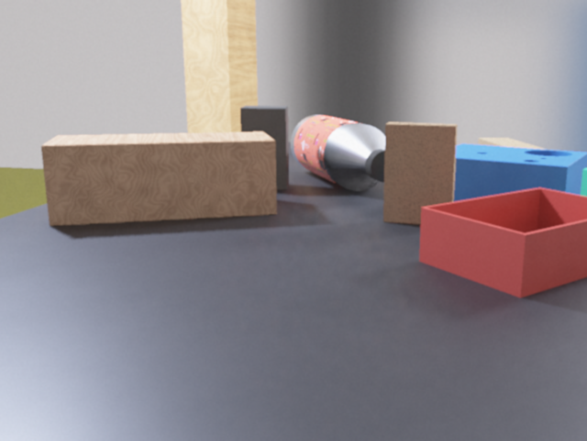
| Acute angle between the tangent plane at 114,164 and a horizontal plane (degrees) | 90 |
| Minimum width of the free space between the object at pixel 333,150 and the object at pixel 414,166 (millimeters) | 62 |
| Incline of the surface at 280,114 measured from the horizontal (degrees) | 90 |
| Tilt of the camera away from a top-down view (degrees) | 76 |
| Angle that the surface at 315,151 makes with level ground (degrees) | 85 |
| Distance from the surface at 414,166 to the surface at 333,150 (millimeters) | 142 |
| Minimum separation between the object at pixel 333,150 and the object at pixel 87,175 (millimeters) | 68 |
